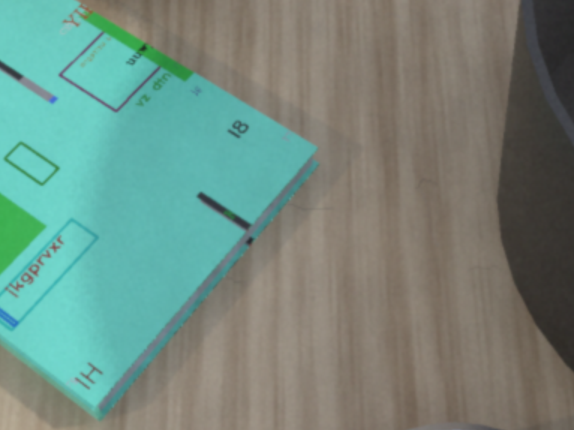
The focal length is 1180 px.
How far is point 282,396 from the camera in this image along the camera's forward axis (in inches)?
15.60

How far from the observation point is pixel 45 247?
0.42m

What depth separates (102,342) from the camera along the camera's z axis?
1.302 feet

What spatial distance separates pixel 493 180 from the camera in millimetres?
431

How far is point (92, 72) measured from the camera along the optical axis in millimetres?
451

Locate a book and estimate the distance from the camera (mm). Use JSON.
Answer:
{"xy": [39, 170], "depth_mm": 431}

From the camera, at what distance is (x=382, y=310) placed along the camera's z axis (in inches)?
16.09

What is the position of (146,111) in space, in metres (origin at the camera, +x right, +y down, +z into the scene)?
(-0.053, -0.039, 0.441)

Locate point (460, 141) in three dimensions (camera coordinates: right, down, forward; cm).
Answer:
(6.5, -2.8, 44.0)

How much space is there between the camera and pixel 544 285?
37.4 cm

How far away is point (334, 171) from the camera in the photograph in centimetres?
43.7
